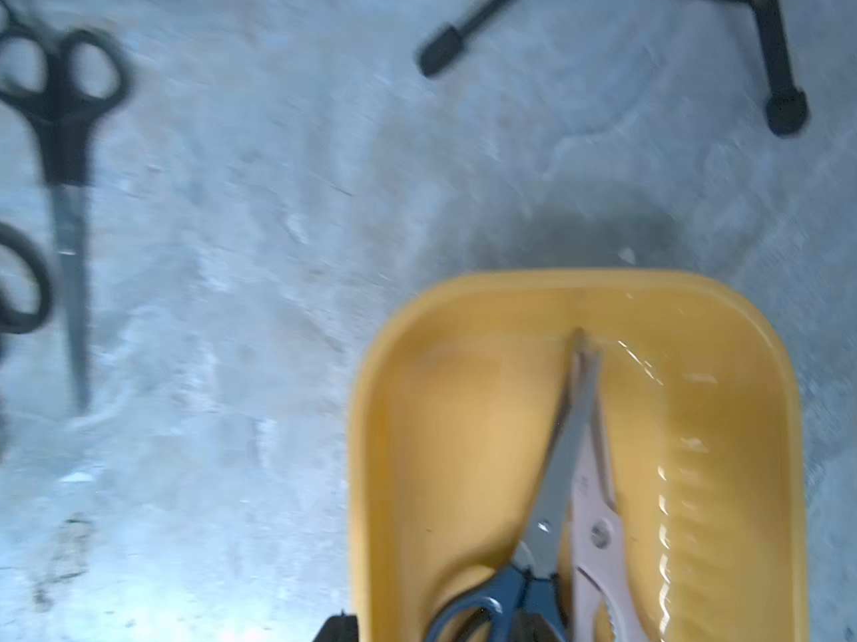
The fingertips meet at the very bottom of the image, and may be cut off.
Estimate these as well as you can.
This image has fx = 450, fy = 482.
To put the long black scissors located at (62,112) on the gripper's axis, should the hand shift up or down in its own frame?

In the gripper's own frame, pointing straight at the long black scissors located at (62,112) requires the gripper to move up.

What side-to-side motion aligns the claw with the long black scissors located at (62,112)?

My estimate is 15.9 cm left.

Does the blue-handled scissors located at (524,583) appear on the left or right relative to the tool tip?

Right, I think.

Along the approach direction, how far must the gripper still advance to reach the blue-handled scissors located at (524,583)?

7.3 cm in the pointing direction.

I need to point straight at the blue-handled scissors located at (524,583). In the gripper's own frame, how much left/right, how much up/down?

Move the gripper 4.0 cm right and 6.9 cm down.

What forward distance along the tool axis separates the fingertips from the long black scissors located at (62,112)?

15.7 cm.

